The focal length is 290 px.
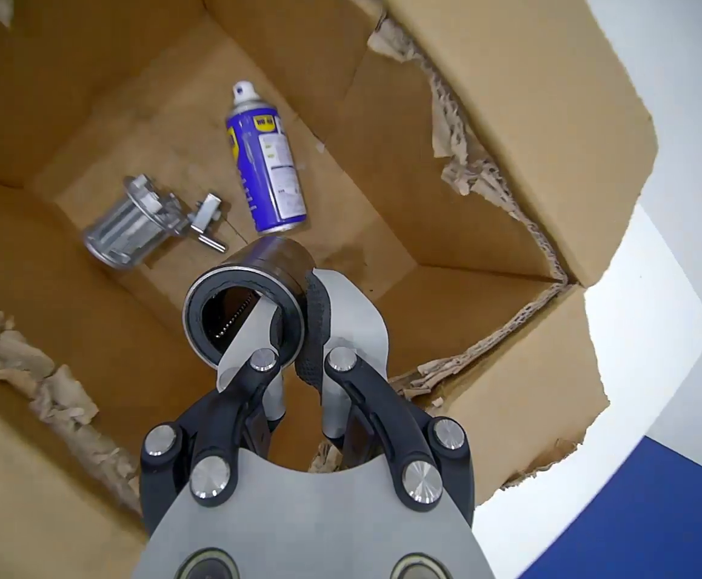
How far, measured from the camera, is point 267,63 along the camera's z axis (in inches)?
8.53

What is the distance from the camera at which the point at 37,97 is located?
0.159 m

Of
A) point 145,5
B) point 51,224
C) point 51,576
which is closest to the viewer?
point 51,576

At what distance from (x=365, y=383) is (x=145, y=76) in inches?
11.96

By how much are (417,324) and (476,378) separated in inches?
2.73

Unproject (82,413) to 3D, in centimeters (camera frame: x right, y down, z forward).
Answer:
(-12.9, 6.0, 12.8)

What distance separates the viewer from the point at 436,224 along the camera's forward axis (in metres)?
0.208

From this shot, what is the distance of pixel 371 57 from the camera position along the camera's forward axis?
13.1cm

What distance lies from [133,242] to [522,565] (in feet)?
2.051

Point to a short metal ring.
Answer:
(246, 293)

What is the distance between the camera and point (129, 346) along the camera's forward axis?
19.5 cm

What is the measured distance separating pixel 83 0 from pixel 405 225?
0.257 metres

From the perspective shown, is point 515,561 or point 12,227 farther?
point 515,561

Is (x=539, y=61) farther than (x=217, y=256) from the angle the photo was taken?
No

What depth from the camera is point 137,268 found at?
0.793ft

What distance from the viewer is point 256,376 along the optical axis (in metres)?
0.084

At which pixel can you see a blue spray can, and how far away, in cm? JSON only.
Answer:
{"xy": [266, 163], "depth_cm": 21.6}

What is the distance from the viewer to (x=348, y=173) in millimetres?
262

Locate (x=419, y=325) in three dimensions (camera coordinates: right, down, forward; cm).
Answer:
(4.6, 2.5, 20.8)
